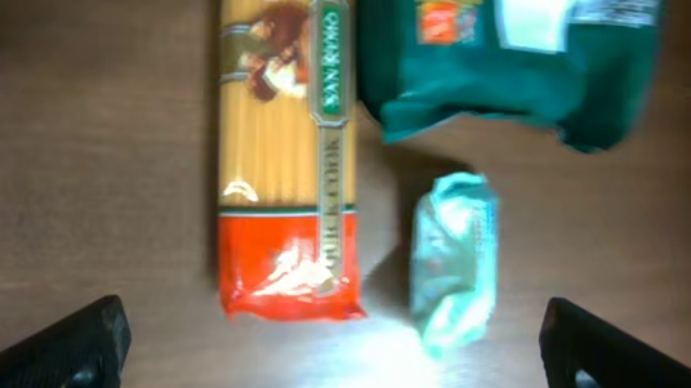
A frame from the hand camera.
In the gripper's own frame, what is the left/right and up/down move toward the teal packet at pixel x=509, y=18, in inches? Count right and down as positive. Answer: +4.2, -1.8
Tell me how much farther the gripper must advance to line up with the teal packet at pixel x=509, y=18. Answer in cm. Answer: 20.1
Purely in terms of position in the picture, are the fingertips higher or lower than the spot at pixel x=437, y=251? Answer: lower
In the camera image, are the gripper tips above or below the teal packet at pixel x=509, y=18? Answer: below
